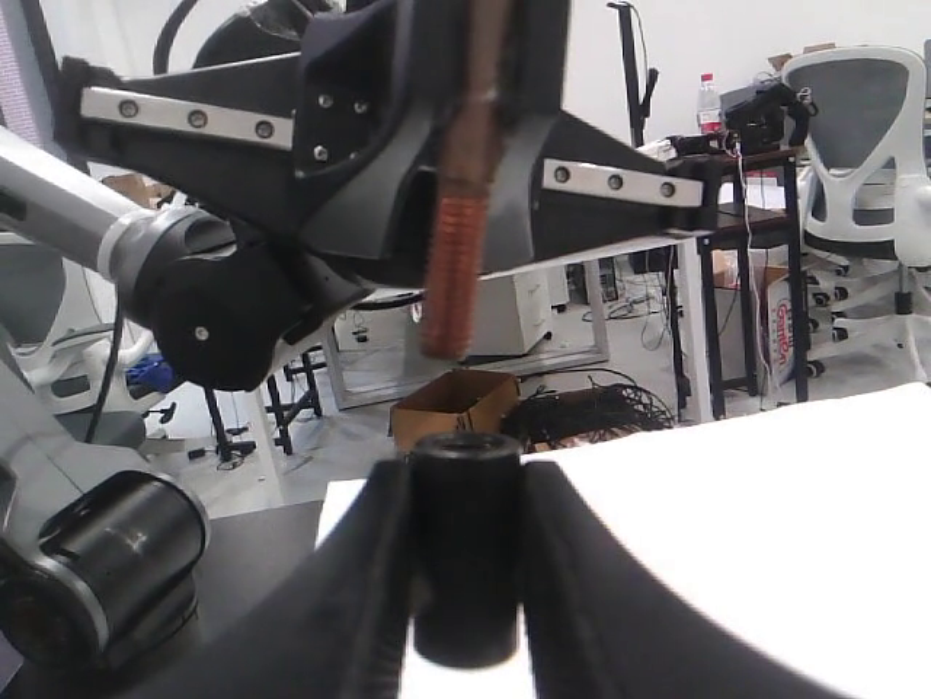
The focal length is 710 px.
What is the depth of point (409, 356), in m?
3.378
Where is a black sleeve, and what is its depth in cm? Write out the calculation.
Position in the image: (466, 548)
Opposite edges: (463, 433), (472, 668)
Size in the image = √((472 - 463)² + (668 - 433)²) = 235 px
Real size ≈ 3.4 cm
Distance = focal length · real size / size in the image = 710 · 3.4 / 235 = 10.3 cm
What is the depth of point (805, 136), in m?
1.881
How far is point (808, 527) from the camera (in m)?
0.519
